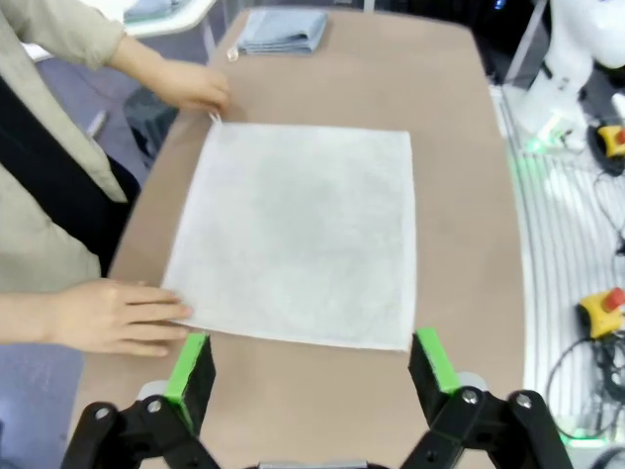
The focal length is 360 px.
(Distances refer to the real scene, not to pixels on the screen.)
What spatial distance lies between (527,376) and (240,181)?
58.9 cm

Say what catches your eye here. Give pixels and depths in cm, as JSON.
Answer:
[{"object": "cream-white towel", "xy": [304, 230], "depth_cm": 49.9}, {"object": "folded blue-grey towel", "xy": [284, 30], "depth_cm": 70.8}, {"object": "yellow button box", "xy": [599, 312], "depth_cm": 49.6}]

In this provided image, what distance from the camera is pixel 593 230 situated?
2.107ft

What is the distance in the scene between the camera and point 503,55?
84.12 inches

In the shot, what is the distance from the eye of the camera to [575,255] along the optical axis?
615mm

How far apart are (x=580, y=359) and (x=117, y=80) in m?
2.774

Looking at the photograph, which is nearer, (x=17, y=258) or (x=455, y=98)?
(x=17, y=258)

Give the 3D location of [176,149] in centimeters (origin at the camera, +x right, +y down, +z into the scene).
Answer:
(-23.5, -14.7, 58.1)

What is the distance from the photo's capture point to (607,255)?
0.612m

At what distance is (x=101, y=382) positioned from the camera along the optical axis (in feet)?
1.323

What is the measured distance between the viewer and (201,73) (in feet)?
1.657

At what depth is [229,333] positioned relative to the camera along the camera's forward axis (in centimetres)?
43.5

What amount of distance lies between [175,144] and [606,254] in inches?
36.40

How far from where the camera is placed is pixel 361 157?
0.556 m

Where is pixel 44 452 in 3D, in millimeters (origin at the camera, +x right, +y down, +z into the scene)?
(-1197, 965, 1052)

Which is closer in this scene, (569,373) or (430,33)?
(569,373)

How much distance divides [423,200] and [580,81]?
20.15 inches

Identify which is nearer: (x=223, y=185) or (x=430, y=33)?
(x=223, y=185)
